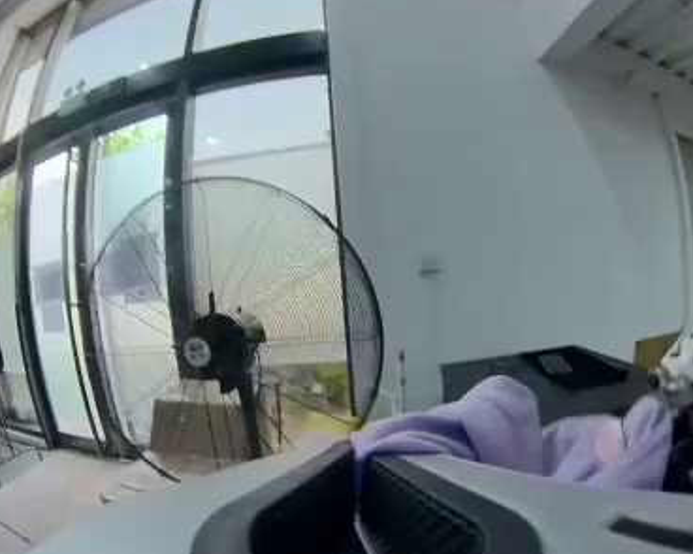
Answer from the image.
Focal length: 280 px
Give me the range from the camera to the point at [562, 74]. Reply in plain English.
The distance between the lens and the point at [562, 74] is 1.23 metres.
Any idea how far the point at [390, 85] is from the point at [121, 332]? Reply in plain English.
The distance of the point at [390, 85] from the point at [121, 332] is about 2.07 metres.
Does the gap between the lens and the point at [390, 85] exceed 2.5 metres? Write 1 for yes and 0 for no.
0
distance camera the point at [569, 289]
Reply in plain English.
From where the picture was taken, the point at [569, 289] is about 1.22 metres away.
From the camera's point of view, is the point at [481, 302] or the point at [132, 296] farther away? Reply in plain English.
When the point at [132, 296] and the point at [481, 302] are compared by camera distance, the farther is the point at [132, 296].
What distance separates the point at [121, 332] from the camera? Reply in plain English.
Measured from the camera, the point at [121, 332] is 1.51 metres away.
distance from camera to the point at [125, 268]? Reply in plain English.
From the lens, the point at [125, 268] is about 1.51 metres away.
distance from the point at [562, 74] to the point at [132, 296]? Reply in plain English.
The point at [562, 74] and the point at [132, 296] are 2.87 metres apart.
